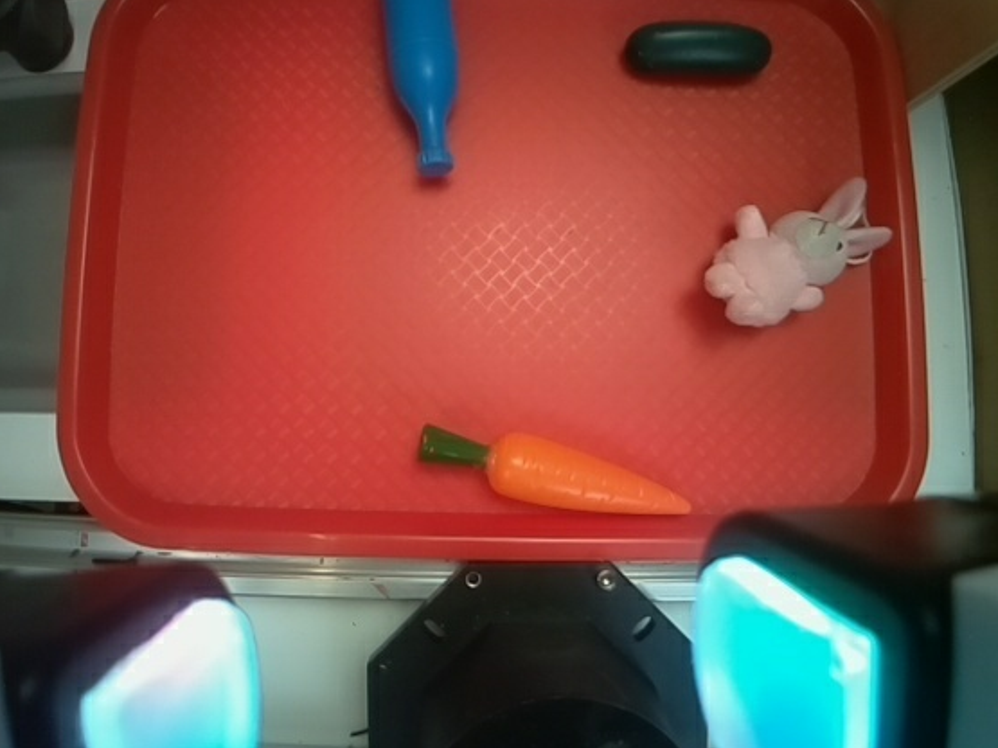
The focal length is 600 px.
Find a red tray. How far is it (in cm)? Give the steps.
Location: (112, 284)
Endpoints: (68, 245), (917, 251)
Span in pixels = √((917 − 68)² + (251 − 245)²) = 849 px
Actual span ≈ 41.0 cm
Depth = focal length × actual span ÷ span in pixels = 600 × 41.0 ÷ 849 = 29.0 cm
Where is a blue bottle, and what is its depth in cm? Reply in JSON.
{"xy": [421, 47], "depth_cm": 27.3}
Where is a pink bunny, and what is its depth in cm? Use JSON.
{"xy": [781, 261], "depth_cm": 25.6}
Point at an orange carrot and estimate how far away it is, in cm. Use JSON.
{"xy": [572, 471], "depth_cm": 26.5}
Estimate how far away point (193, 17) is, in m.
0.298
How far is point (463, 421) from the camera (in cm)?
28.3
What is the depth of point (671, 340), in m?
0.289
